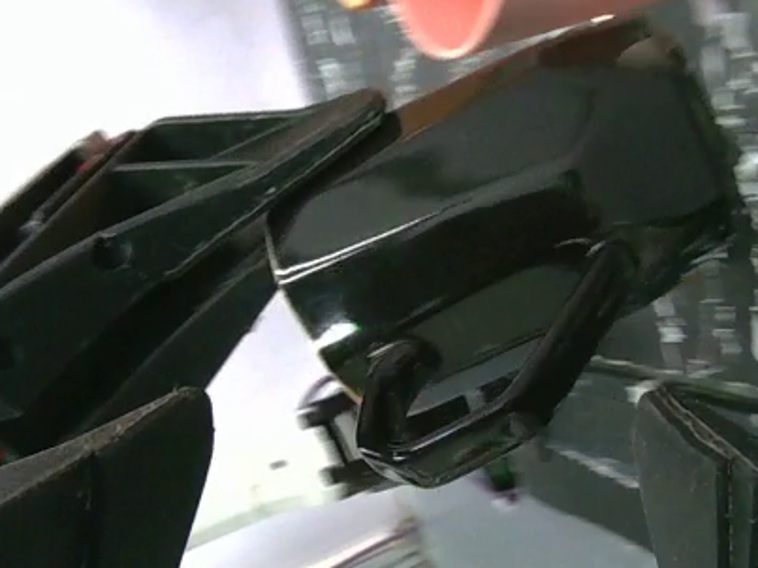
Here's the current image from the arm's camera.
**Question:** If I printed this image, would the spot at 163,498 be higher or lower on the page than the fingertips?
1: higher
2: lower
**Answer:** 2

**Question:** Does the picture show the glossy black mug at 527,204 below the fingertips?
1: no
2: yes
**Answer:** 1

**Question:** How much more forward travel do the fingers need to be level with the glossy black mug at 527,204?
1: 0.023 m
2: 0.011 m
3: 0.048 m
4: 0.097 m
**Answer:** 3

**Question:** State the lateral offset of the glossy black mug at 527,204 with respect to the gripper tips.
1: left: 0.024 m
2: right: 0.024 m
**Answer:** 2

